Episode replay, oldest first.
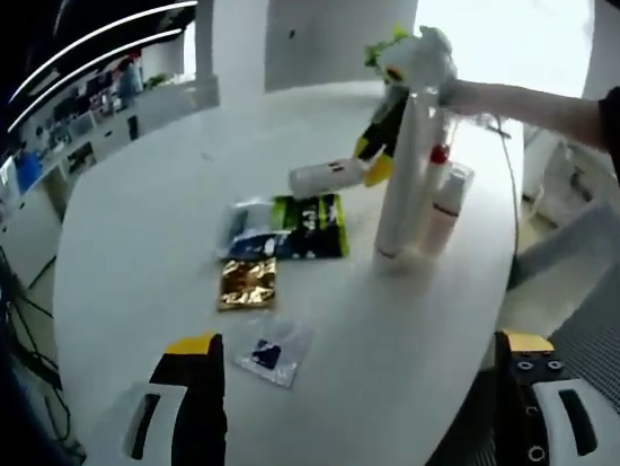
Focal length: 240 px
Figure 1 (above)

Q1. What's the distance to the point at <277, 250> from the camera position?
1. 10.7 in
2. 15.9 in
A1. 1. 10.7 in

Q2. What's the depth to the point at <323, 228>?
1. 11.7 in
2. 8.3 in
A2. 1. 11.7 in

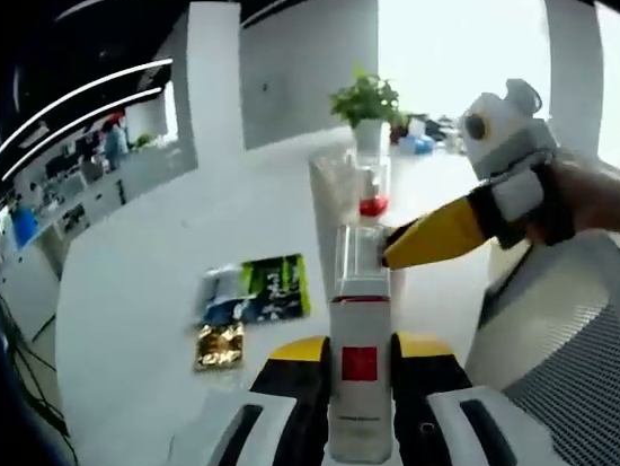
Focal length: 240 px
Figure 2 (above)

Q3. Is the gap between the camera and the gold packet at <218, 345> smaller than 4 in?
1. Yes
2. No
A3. 2. No

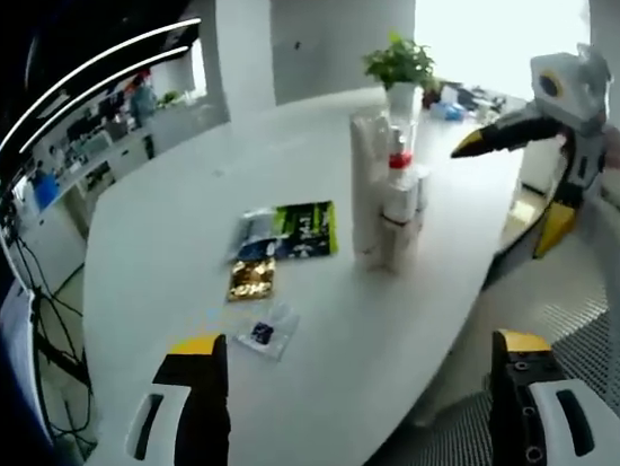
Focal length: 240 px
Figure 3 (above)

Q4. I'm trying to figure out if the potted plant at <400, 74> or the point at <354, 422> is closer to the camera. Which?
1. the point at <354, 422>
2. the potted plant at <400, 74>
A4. 1. the point at <354, 422>

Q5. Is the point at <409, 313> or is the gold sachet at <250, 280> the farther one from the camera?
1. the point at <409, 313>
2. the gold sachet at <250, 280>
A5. 2. the gold sachet at <250, 280>

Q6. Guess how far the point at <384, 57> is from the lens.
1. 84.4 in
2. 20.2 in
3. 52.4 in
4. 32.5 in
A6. 4. 32.5 in

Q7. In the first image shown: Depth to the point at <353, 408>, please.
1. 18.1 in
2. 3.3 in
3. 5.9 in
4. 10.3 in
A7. 3. 5.9 in

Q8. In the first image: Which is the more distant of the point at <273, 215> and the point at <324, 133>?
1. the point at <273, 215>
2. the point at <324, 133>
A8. 2. the point at <324, 133>

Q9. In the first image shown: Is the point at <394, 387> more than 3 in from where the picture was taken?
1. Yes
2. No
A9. 1. Yes

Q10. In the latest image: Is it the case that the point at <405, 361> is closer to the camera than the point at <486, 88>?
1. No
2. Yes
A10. 2. Yes

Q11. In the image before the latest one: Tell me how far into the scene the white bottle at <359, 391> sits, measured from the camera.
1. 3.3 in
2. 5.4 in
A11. 1. 3.3 in

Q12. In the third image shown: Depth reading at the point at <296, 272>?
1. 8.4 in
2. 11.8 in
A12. 2. 11.8 in

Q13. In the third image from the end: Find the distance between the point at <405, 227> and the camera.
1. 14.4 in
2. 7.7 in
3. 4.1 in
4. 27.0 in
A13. 2. 7.7 in

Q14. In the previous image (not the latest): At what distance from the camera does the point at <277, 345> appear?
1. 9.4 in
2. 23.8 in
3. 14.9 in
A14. 1. 9.4 in

